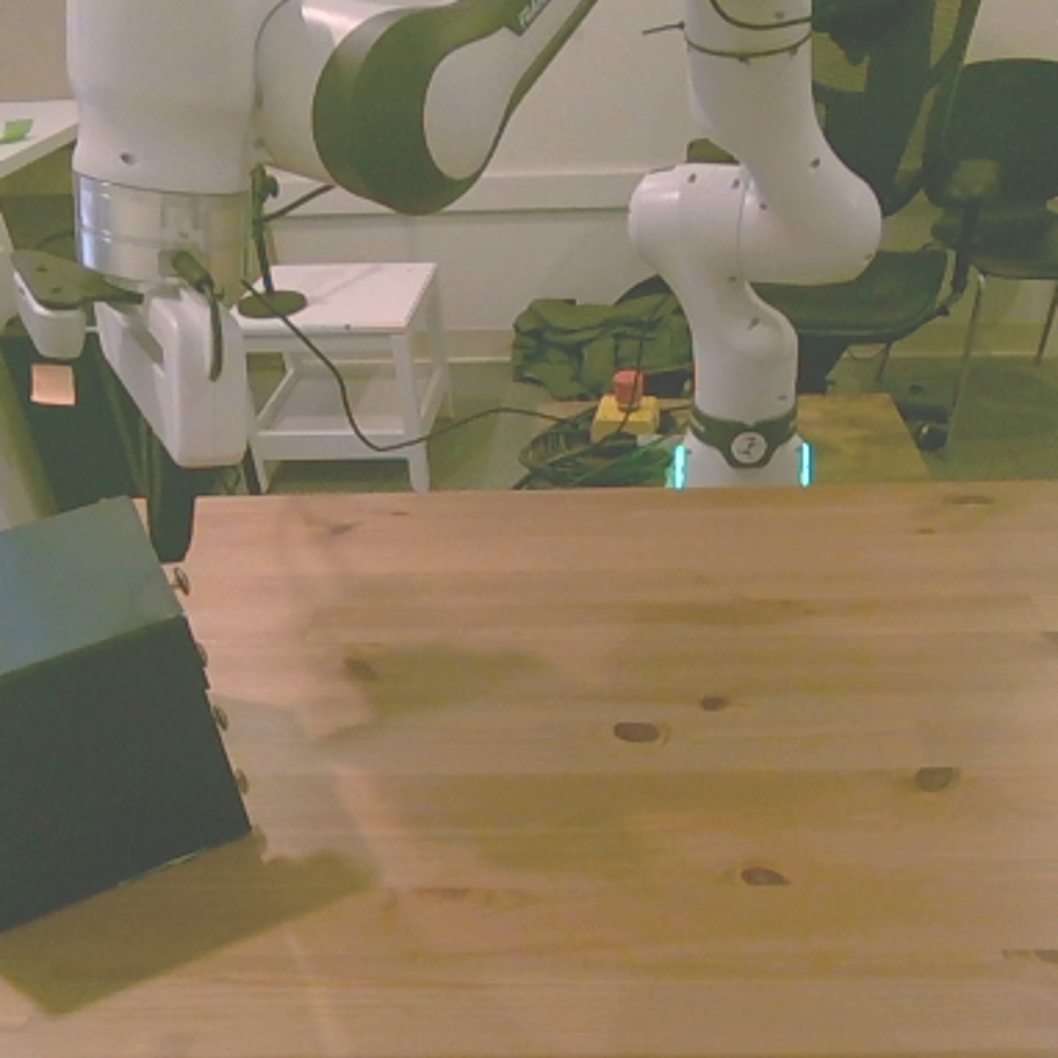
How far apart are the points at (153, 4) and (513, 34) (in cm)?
18.0
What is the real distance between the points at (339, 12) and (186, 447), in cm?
23.5
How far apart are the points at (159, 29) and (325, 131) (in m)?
0.085
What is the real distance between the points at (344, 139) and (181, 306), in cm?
11.5
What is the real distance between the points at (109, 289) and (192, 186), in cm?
7.8
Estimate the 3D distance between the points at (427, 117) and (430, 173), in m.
0.027
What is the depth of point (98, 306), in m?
0.656
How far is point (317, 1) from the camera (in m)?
0.563
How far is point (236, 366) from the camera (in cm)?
53.2
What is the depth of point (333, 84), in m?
0.528
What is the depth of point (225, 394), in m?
0.533
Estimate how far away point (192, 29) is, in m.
0.502
